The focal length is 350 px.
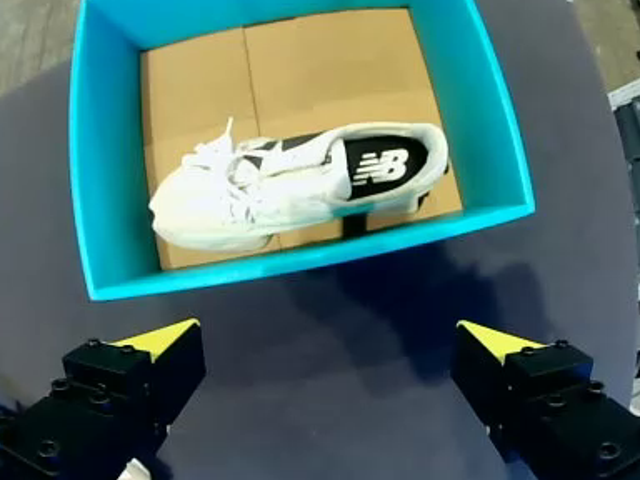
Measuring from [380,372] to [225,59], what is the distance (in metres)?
0.415

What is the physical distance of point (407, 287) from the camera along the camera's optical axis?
38.7cm

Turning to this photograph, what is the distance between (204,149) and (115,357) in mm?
256

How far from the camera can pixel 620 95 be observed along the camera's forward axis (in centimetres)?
86.3

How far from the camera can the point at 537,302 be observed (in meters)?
0.388

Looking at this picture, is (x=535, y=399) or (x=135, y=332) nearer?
(x=535, y=399)

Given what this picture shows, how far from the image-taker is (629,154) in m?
0.926

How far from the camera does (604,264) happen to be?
387mm

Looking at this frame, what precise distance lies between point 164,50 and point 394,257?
381mm

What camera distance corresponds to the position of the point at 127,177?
12.94 inches

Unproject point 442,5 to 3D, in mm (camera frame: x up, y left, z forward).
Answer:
(232, -123, 278)

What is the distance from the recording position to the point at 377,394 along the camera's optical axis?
0.392 meters

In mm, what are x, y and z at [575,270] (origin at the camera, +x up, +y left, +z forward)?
(-53, -348, 387)

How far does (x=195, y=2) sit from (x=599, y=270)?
2.060 ft

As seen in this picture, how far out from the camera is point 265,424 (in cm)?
39.3

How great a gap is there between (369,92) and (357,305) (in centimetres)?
24.3

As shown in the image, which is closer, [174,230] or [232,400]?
[174,230]

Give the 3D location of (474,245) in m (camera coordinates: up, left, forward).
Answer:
(-0.010, -0.181, 0.385)

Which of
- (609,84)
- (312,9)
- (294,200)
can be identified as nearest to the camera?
(294,200)

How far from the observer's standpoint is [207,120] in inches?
14.64

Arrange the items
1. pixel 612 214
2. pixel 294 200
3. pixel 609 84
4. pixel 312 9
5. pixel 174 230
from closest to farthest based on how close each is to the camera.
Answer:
pixel 294 200 < pixel 174 230 < pixel 312 9 < pixel 612 214 < pixel 609 84

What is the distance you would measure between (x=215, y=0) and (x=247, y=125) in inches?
5.94

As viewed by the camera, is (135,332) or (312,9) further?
(135,332)
